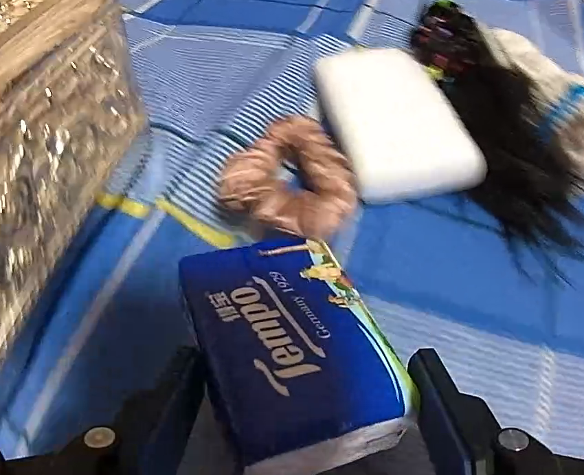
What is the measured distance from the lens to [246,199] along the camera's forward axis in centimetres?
17.0

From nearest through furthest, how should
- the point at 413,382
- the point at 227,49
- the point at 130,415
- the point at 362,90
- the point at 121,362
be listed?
1. the point at 130,415
2. the point at 413,382
3. the point at 121,362
4. the point at 362,90
5. the point at 227,49

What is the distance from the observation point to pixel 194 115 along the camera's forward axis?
21.6 cm

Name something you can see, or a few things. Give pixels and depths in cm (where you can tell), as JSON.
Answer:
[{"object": "black hairpiece", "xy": [508, 133], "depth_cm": 17.9}, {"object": "blue Tempo tissue pack", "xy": [301, 346], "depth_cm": 10.6}, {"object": "blue band", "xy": [576, 105]}, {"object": "pink scrunchie", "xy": [287, 181], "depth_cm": 18.5}]

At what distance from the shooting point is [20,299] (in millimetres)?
129

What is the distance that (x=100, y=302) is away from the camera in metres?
0.158

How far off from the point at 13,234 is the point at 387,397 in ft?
0.412

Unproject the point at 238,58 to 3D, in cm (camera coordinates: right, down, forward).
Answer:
(-3.4, -11.1, 24.5)

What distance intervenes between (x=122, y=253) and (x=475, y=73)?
19.4 centimetres

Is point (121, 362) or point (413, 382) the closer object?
point (413, 382)

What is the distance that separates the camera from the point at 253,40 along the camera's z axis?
25.6cm

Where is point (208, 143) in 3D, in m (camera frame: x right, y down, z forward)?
(-0.042, -0.047, 0.204)

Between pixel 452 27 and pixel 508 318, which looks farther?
pixel 452 27

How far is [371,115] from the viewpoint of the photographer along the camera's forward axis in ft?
0.622

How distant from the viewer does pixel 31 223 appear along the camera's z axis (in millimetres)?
127

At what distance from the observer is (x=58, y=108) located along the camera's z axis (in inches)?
4.95

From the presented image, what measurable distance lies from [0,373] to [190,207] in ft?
0.354

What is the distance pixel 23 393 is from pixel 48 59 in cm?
12.3
